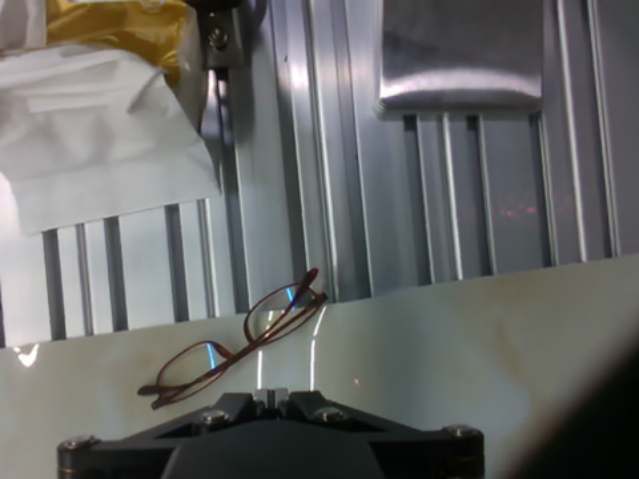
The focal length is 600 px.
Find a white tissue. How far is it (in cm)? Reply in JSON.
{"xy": [89, 140], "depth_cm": 36.3}
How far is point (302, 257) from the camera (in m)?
0.389
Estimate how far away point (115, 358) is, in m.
0.388
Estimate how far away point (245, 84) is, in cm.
39.0
